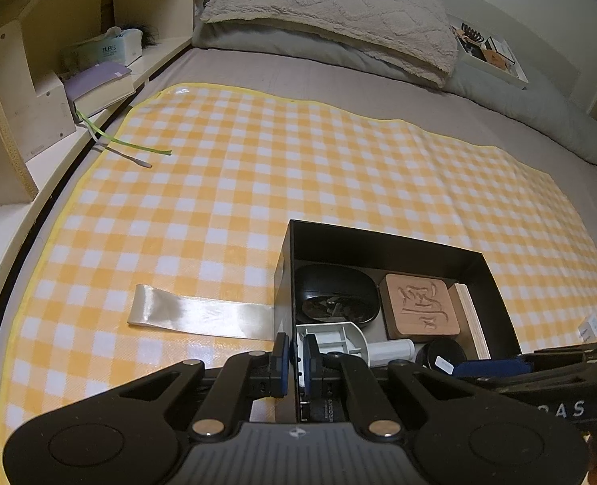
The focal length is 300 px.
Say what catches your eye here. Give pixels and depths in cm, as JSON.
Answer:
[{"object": "cream satin ribbon", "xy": [201, 312], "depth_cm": 22.1}, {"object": "black open box", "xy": [377, 244], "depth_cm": 24.4}]

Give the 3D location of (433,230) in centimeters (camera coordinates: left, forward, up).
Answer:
(-17.8, 36.5, 1.9)

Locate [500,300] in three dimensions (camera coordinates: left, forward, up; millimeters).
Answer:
(-185, 224, -48)

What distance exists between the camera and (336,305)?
229 mm

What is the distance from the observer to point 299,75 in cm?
61.5

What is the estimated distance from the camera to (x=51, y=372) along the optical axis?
155mm

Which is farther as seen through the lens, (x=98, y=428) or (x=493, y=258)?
(x=493, y=258)

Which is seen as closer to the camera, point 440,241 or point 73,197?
point 73,197

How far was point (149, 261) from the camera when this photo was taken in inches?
9.51

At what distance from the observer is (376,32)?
637 millimetres

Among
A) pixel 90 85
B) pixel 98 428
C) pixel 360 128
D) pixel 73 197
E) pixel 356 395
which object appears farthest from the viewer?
pixel 360 128

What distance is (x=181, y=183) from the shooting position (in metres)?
0.313

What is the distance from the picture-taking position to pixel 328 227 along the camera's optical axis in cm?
22.7

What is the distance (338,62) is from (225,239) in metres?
0.696

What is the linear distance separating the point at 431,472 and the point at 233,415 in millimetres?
46

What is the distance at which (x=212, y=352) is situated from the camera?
204 millimetres

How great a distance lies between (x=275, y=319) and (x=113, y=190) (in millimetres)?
232

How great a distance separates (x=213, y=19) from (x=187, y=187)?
1.912 ft
